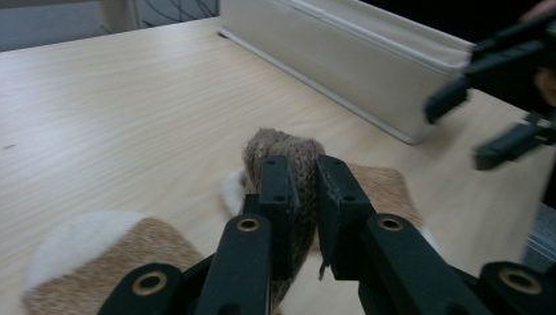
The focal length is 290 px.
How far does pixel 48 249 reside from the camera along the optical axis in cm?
20.5

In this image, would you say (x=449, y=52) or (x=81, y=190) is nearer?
(x=81, y=190)

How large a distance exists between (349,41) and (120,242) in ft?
1.078

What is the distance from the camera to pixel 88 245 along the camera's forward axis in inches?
8.33

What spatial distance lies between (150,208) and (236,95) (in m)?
0.197

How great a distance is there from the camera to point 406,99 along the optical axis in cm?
33.6

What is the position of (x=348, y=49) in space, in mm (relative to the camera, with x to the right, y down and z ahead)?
(89, -137, 365)

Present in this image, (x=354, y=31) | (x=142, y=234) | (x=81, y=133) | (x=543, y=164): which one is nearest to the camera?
(x=142, y=234)

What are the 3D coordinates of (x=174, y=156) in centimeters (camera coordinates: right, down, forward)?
(-10.4, -0.1, 28.9)

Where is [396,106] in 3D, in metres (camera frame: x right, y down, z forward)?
(0.144, -0.062, 0.350)

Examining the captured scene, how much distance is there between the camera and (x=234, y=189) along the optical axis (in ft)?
0.889

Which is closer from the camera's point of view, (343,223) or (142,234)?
(343,223)

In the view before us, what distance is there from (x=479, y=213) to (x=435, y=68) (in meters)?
0.160

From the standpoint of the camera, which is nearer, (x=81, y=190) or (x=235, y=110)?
(x=81, y=190)

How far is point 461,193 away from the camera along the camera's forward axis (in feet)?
1.045

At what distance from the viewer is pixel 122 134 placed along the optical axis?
298 millimetres

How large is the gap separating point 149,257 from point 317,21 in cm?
33.8

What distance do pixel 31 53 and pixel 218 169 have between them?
0.317 meters

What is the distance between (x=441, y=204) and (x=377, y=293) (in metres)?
0.275

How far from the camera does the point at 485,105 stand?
490mm

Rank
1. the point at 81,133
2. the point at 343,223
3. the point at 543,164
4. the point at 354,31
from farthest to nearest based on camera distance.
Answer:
the point at 543,164
the point at 354,31
the point at 81,133
the point at 343,223

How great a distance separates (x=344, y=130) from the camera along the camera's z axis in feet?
1.203

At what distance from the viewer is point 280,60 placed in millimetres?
455
